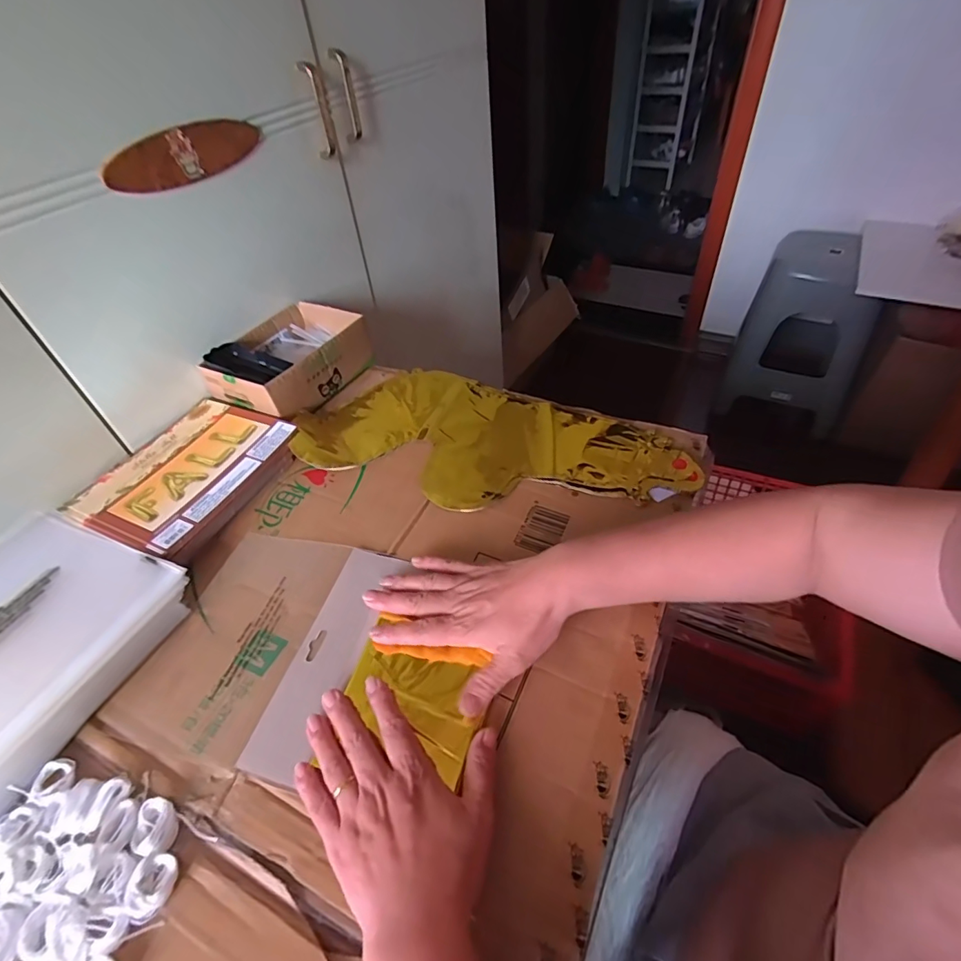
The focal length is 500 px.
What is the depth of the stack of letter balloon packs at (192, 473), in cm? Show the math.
Edges: (62, 508), (295, 428)
True span ≈ 27.4 cm
Span in the image = √((295 − 62)² + (508 − 428)²) = 246 px
Depth = focal length × true span / span in the image = 500 × 27.4 / 246 = 55.7 cm
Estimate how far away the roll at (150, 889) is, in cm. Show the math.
Edges: (168, 853), (135, 924)
True span ≈ 4.8 cm
Span in the image = √((168 − 135)² + (924 − 853)²) = 78 px
Depth = focal length × true span / span in the image = 500 × 4.8 / 78 = 30.8 cm
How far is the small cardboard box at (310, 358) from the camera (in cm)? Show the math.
Edges: (224, 401), (361, 315)
True span ≈ 21.6 cm
Span in the image = √((361 − 224)² + (401 − 315)²) = 162 px
Depth = focal length × true span / span in the image = 500 × 21.6 / 162 = 66.7 cm
